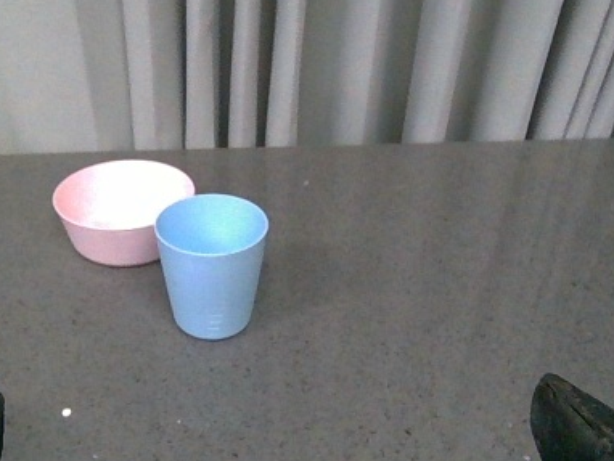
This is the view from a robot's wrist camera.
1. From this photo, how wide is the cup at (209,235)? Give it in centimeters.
6.3 cm
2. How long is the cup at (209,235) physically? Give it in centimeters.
10.3 cm
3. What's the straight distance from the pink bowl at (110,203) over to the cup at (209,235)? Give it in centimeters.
15.1 cm
